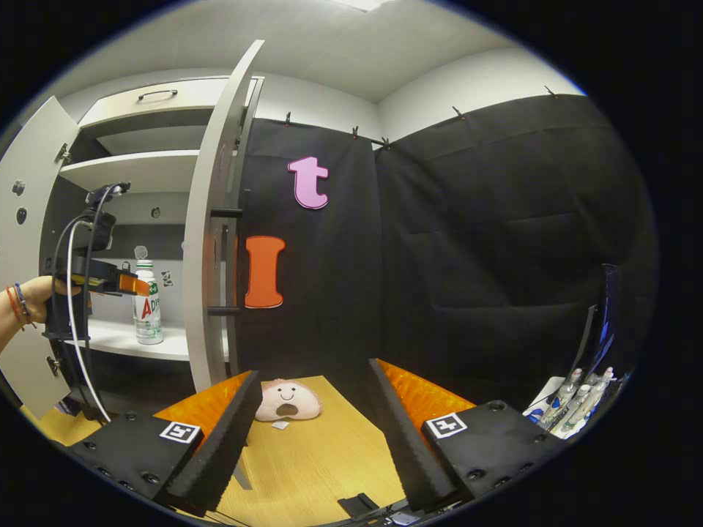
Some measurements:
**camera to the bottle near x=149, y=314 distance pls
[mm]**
Approx. 353 mm.

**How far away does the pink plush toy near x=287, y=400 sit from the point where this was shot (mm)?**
Approx. 586 mm.

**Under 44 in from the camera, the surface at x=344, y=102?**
No.

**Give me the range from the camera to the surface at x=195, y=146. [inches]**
Approx. 21.5 in.

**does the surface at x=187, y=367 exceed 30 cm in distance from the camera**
Yes.

